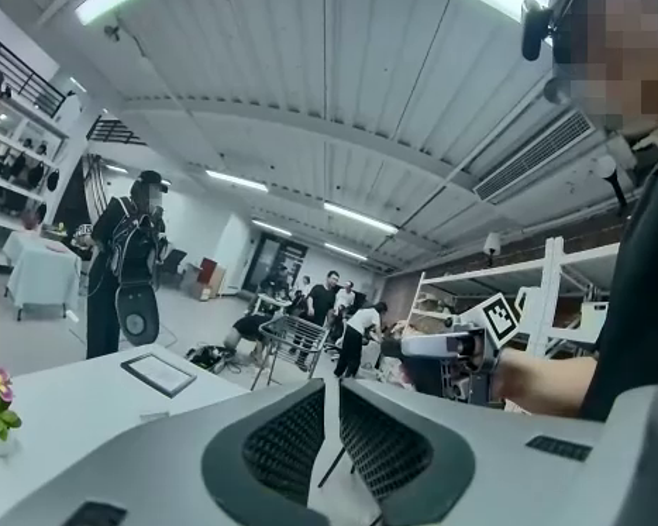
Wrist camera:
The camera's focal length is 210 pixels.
lens-to-spot at 429,105 distance: 5 ft.
nearest to cam (the spot at 427,375|the spot at 320,160): The spot at 427,375.
farther object (the spot at 234,145 | the spot at 524,274): The spot at 234,145.
camera depth of the spot at 402,186: 9 ft.
3D distance between the spot at 524,274 and the spot at 400,191: 7 ft.
the spot at 400,191 depth value: 10 ft.
